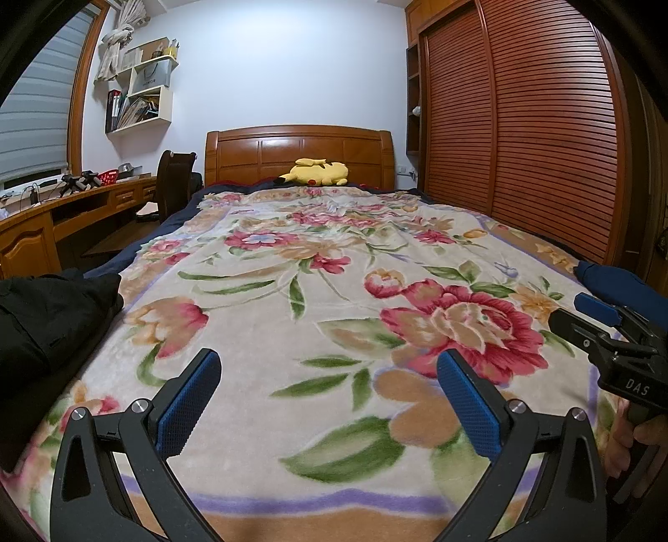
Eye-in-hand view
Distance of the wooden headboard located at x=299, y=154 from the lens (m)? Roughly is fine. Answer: around 1.65 m
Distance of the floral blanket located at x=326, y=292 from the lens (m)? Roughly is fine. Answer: around 0.43 m
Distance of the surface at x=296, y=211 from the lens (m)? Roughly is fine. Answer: around 1.05 m
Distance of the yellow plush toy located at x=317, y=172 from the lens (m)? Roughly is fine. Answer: around 1.55 m
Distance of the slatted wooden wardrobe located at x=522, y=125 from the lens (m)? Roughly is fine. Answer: around 0.73 m
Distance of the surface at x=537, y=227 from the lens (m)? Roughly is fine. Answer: around 0.79 m
